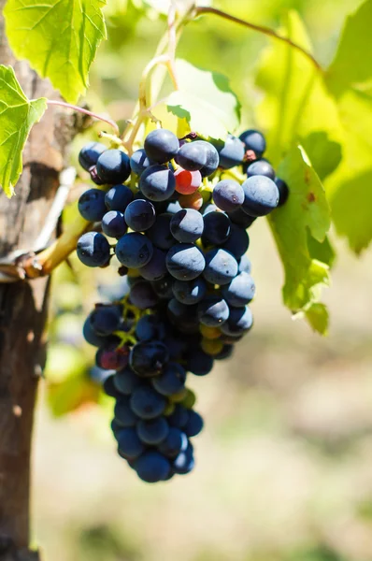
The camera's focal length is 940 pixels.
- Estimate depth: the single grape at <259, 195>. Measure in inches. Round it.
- Around 16 in.
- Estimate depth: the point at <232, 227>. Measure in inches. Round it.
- Around 16 in.
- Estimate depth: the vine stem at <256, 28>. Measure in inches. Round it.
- Around 18 in.
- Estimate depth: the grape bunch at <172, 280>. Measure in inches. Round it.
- Around 16 in.
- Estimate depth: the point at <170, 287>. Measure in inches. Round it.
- Around 16 in.
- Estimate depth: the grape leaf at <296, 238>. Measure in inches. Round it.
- Around 17 in.
